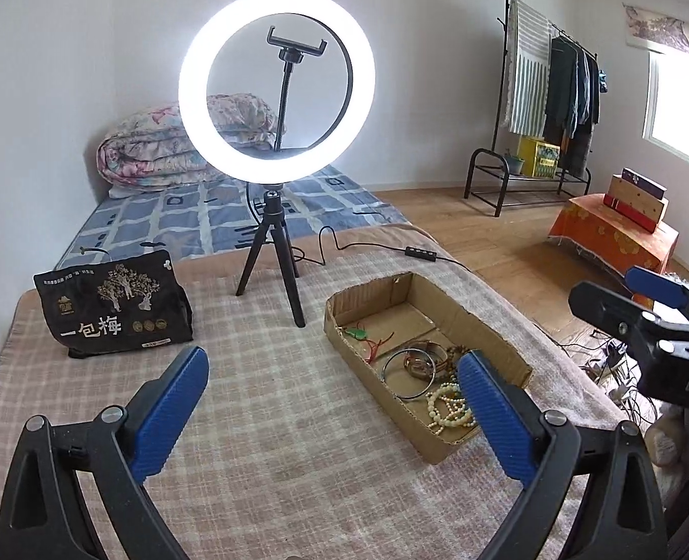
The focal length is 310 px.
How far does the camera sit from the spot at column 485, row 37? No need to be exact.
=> around 62 in
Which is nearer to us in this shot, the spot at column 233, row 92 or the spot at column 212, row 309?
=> the spot at column 212, row 309
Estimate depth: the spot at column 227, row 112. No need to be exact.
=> around 37 in
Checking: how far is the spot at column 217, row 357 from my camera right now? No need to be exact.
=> around 16 in
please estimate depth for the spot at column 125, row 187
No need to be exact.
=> around 36 in
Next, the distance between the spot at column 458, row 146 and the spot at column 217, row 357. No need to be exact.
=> around 87 in
